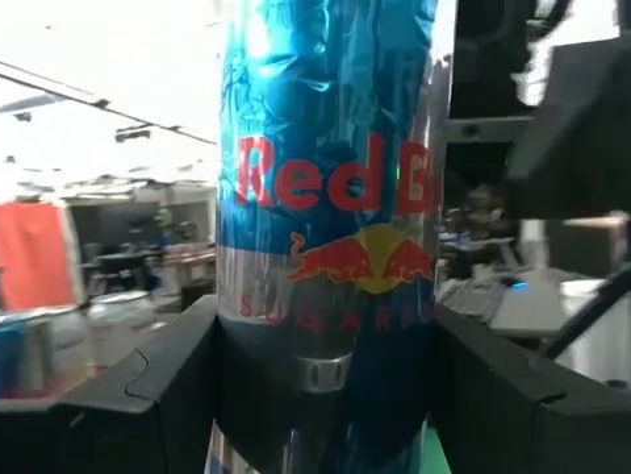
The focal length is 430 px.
What's nearer the camera in this picture, pixel (293, 289) or pixel (508, 149)?
=> Pixel (293, 289)
Distance of pixel (255, 350) from the lens?
=> 80 mm
Say whether pixel (556, 54) is located less than 100 mm from the camera that shot this. Answer yes or no.
=> No
Looking at this photo, what's the depth of pixel (54, 423)?
=> 35 mm
depth from camera for pixel (590, 320)
=> 622 mm
From this vantage point, how far off is pixel (497, 389)?
=> 71 mm
Pixel (590, 320) and pixel (293, 289): distance?
=> 677 mm
